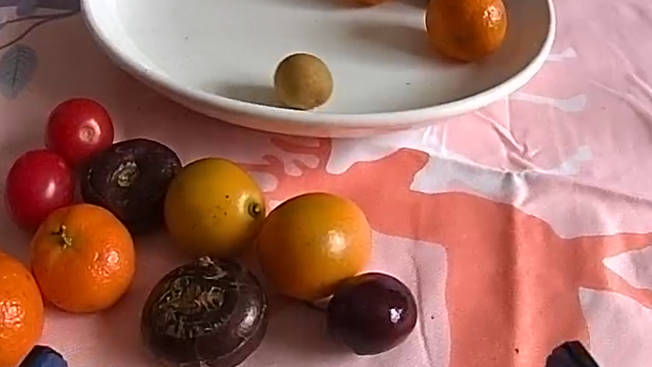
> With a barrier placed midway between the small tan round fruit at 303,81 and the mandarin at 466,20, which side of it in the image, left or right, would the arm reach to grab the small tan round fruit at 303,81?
left
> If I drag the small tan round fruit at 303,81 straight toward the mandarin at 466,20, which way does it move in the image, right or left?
right
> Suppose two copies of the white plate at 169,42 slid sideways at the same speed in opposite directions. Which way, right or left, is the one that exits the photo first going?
left
